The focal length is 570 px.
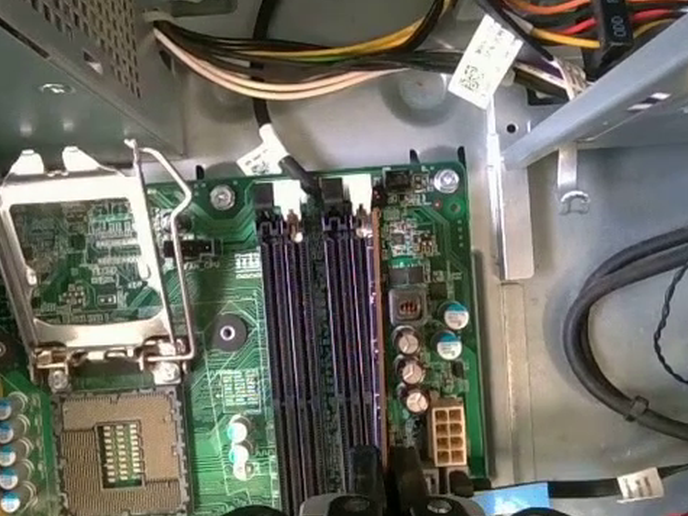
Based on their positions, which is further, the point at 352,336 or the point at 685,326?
the point at 685,326

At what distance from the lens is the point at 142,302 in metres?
0.184

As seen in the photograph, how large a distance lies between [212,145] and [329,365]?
84mm

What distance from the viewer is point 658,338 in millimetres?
194

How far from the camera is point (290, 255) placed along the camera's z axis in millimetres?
180

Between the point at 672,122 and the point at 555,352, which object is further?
the point at 555,352

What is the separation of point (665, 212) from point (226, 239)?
0.151 metres

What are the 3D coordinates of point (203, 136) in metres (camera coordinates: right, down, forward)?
(-0.048, -0.041, 0.196)

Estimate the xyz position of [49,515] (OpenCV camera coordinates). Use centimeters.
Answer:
(-9.7, 8.4, 18.2)

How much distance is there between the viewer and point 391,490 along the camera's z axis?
13.8 cm

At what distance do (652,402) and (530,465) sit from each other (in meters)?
0.049

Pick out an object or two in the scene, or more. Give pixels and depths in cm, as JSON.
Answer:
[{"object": "ram", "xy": [381, 368], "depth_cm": 17.4}, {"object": "white power connector", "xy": [445, 438], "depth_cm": 17.6}, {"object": "open processor socket", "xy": [119, 448], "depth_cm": 18.2}]

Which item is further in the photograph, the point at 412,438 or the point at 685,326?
the point at 685,326

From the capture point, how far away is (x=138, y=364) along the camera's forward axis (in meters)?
0.182

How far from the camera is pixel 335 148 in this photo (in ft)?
0.643

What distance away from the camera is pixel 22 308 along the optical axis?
17.3 cm

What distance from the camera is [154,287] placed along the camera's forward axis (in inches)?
6.64

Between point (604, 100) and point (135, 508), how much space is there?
178 mm
